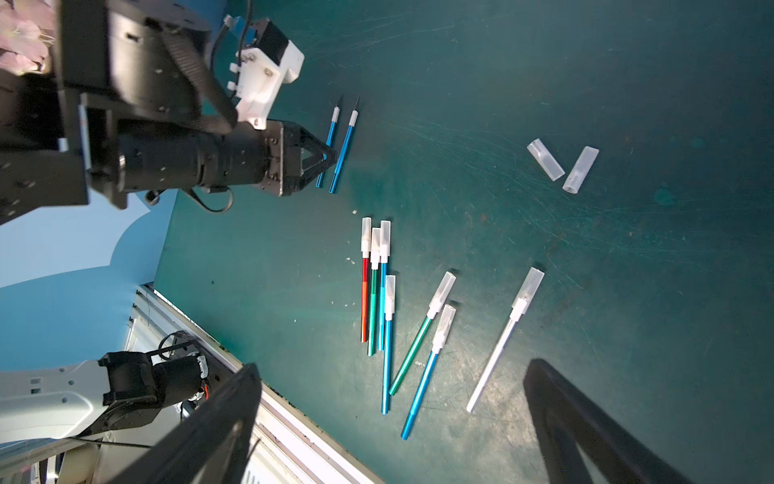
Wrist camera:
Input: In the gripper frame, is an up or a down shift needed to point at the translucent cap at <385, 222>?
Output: Down.
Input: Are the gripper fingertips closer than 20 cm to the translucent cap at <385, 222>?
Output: No.
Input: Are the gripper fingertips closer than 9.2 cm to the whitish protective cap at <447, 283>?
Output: No.
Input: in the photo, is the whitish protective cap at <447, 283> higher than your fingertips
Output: Yes.
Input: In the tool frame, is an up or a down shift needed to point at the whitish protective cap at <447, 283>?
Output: Down.
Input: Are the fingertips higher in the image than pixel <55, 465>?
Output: Yes.
